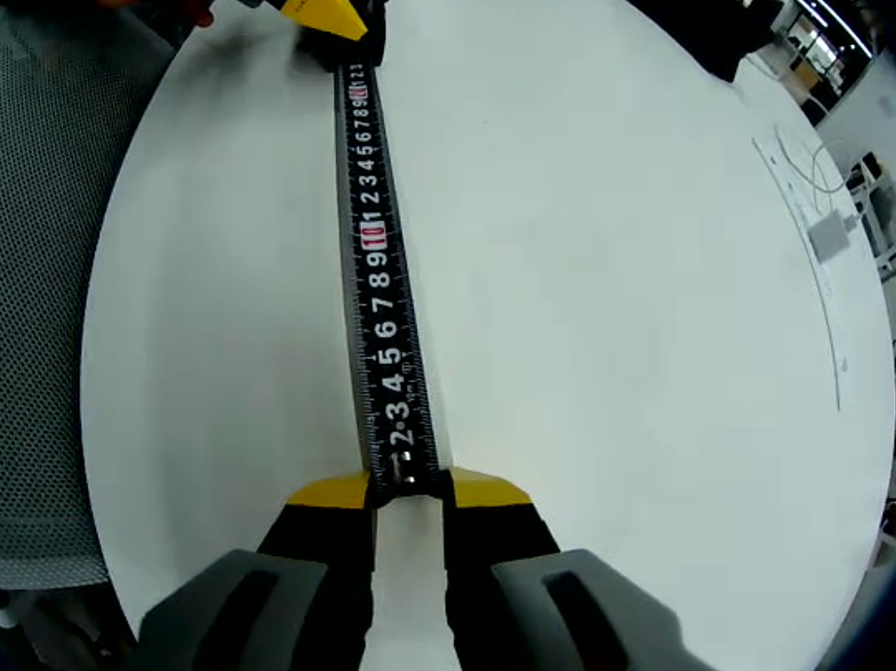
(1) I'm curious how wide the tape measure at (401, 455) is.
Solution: 2.4 cm
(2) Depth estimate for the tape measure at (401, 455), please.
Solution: 11.4 cm
